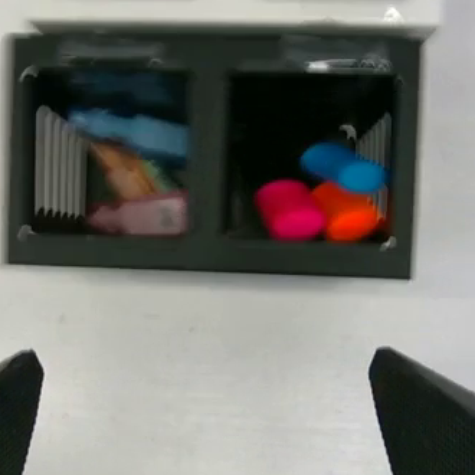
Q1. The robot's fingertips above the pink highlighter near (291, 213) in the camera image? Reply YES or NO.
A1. NO.

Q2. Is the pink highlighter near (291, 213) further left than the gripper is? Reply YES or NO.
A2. NO.

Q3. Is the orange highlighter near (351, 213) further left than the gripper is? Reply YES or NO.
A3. NO.

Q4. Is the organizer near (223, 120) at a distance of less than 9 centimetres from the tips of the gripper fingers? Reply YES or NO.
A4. NO.

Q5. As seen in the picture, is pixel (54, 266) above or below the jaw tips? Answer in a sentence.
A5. Pixel (54, 266) appears above the jaw tips in the picture.

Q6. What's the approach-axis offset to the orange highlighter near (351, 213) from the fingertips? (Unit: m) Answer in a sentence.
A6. Projected onto the approach axis, the distance from the fingertips to the orange highlighter near (351, 213) comes to 0.121 metres.

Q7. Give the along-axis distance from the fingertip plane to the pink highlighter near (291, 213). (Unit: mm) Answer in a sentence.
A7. The approach depth from the fingertips to the pink highlighter near (291, 213) is about 117 millimetres.

